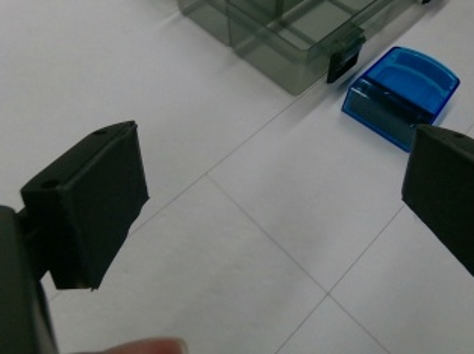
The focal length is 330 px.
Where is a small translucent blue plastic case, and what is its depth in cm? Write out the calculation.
Position in the image: (399, 96)
Edge pixels: (367, 71), (437, 117)
Apparent size = sqrt((437 - 367)^2 + (117 - 71)^2) = 84 px
True size ≈ 4.9 cm
Distance from the camera = focal length * true size / apparent size = 330 * 4.9 / 84 = 19.3 cm
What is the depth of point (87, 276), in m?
0.074
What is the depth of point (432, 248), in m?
0.172
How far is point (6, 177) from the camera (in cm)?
19.3
